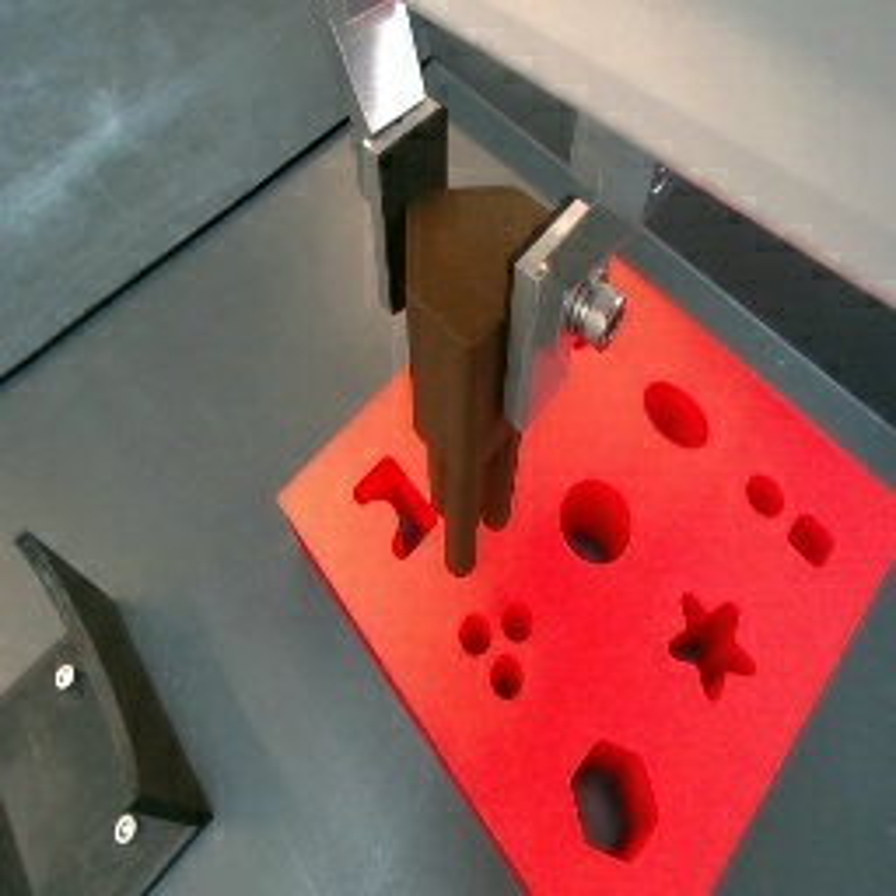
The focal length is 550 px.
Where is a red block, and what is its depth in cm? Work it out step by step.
Position in the image: (687, 561)
Endpoints: (434, 750), (783, 401)
Span in pixels = √((783 − 434)² + (750 − 401)²) = 494 px
Physical span ≈ 23.0 cm
Distance from the camera = focal length × physical span / span in pixels = 550 × 23.0 / 494 = 25.6 cm
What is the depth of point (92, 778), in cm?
27.8
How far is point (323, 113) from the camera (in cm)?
47.8
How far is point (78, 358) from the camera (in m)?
0.397
